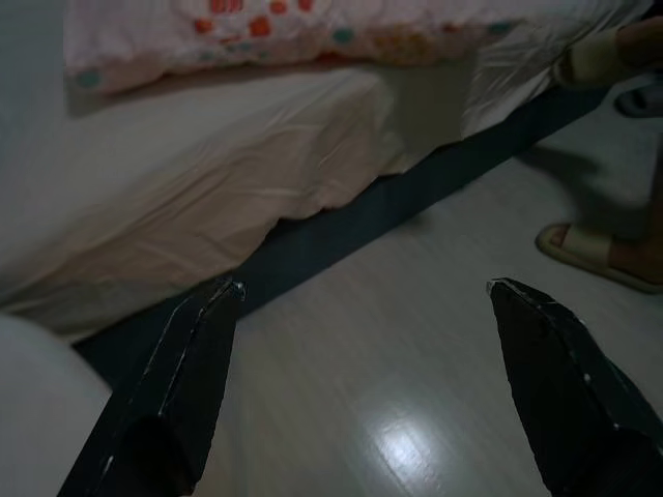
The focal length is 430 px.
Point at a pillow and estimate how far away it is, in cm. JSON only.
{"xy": [122, 44], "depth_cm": 58.2}
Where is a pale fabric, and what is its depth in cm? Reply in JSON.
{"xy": [137, 196], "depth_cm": 56.3}
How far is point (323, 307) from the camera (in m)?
0.93
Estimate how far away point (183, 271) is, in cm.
68.1
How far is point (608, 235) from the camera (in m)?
0.96
